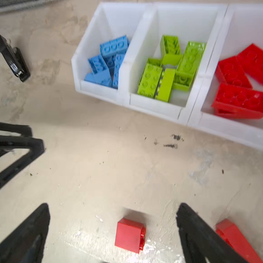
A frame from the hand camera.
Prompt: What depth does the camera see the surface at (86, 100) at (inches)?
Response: Approximately 13.9in.

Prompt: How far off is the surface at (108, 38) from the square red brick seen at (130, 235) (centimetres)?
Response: Just about 39.4cm.

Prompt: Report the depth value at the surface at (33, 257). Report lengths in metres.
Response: About 0.075m from the camera.

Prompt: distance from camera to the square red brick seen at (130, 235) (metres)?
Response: The depth is 0.236m.

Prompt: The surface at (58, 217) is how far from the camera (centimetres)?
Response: About 29.5cm from the camera.

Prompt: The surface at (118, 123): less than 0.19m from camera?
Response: No

